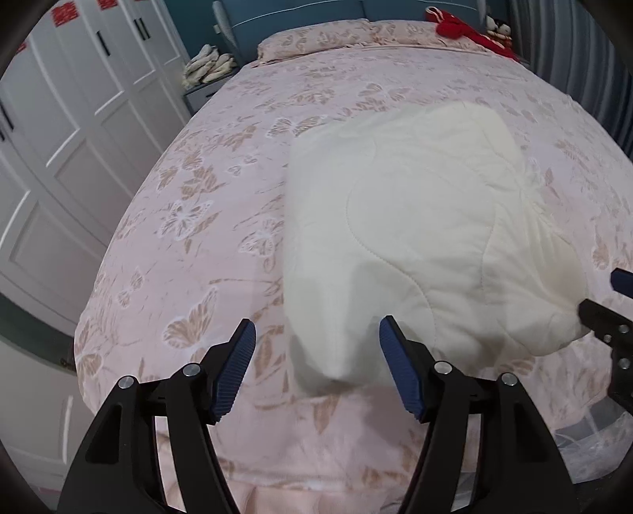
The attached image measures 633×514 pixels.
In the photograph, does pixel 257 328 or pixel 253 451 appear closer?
pixel 253 451

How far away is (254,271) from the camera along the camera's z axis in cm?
29.1

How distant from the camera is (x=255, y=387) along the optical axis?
210 millimetres

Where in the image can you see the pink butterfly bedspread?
[190,221]

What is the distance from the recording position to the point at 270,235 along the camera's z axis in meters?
0.317

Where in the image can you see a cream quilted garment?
(415, 221)

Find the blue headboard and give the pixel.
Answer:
[292,15]

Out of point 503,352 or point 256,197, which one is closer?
point 503,352

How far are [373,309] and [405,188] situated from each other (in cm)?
8.7

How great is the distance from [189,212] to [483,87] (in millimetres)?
890

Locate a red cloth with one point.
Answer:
(459, 28)

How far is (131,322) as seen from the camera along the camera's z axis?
0.280 m

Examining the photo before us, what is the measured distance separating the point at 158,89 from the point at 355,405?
6.230 feet

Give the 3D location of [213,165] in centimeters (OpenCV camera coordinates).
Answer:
(-21.8, -19.4, 45.9)

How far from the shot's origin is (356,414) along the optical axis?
18.1 cm

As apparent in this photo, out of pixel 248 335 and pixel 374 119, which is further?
pixel 374 119

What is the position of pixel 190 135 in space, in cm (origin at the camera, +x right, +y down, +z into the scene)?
(-38.6, -37.5, 60.9)

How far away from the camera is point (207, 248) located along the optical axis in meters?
0.328

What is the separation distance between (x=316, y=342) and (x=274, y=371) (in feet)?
0.381

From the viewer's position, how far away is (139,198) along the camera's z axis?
1.552ft

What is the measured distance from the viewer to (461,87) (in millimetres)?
491
